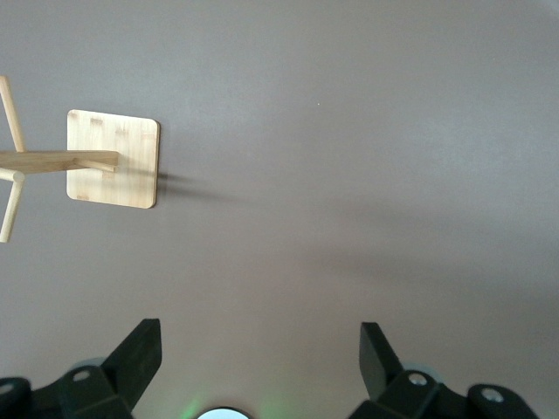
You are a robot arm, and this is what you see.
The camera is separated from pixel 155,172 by 60.7 centimeters.
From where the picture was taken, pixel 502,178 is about 60.8 centimeters away.
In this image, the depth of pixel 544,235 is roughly 62.6 centimeters.
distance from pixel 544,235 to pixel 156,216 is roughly 72.4 centimeters
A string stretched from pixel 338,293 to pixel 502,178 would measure 36.6 centimeters.
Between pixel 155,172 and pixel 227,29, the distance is 27.7 centimeters.
